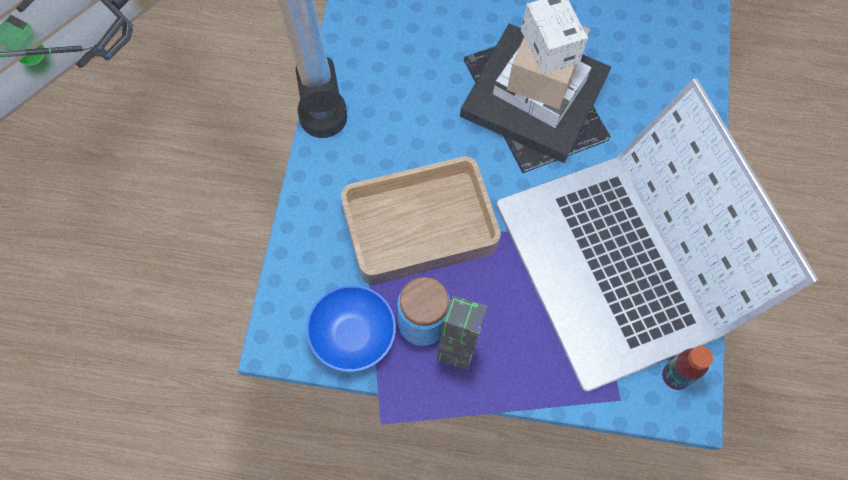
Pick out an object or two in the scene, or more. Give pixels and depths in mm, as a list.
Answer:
- tray (420, 220): 1316 mm
- bottle (687, 367): 1147 mm

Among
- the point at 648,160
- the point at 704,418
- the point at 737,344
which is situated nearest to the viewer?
the point at 704,418

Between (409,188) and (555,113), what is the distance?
259 millimetres

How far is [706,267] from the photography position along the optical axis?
4.054 feet

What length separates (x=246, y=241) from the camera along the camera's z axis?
2.269 metres

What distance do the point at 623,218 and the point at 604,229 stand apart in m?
0.037

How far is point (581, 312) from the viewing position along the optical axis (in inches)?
49.45

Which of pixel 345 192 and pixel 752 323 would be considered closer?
pixel 345 192

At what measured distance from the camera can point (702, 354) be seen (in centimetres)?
113.1

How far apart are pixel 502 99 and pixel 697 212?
0.359 m

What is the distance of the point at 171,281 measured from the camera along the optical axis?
222.1 cm

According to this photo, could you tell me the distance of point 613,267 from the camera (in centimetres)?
128.3

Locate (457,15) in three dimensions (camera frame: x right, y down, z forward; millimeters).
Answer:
(59, -396, 1470)

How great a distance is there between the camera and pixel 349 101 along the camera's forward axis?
1400mm

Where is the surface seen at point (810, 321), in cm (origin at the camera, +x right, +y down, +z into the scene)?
(103.0, 21.7, 222.1)

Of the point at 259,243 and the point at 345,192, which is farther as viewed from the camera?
the point at 259,243

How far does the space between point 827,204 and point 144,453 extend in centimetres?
195.4

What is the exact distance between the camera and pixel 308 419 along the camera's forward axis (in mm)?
2093
